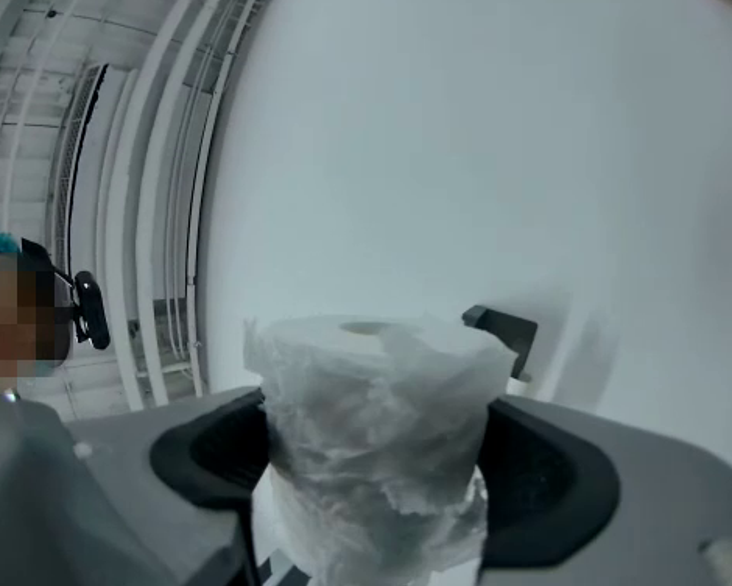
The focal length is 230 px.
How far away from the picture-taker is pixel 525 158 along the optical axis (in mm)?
295

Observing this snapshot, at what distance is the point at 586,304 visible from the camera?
26.6 cm

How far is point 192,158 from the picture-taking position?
3.754 ft

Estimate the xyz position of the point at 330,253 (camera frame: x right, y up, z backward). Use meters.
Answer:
(-0.089, 0.100, -0.583)

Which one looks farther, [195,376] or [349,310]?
[195,376]

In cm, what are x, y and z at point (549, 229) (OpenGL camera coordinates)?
(27.6, 9.2, -29.1)

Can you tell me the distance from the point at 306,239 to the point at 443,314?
1.410ft

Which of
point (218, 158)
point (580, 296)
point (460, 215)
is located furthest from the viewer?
point (218, 158)

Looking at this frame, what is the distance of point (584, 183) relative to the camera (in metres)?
0.247

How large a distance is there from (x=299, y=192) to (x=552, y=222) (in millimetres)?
635

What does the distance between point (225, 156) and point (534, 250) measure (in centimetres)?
148.3

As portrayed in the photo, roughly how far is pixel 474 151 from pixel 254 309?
34.58 inches

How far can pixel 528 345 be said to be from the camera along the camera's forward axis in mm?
317

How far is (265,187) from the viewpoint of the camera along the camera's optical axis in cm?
78.7

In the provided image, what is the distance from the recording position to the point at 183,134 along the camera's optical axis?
104.6 centimetres

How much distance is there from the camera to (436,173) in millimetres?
394

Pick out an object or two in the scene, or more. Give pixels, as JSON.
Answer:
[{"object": "new roll", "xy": [369, 455]}]

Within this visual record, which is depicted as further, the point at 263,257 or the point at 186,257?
the point at 186,257
